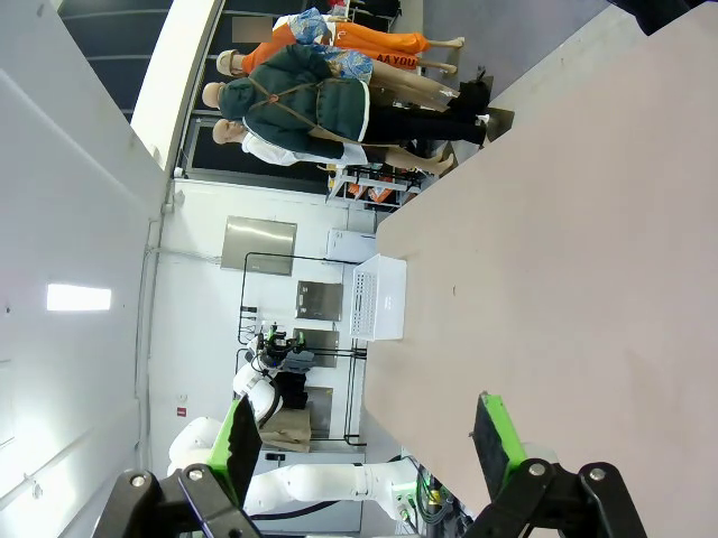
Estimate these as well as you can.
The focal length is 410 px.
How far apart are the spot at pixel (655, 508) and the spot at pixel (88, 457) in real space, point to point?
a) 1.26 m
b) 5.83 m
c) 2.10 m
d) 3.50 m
d

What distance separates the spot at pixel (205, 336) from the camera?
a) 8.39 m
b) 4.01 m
b

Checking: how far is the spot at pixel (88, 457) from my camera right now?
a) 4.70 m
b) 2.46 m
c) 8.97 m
b

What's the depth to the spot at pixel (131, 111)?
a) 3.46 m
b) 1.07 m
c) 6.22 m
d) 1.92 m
a

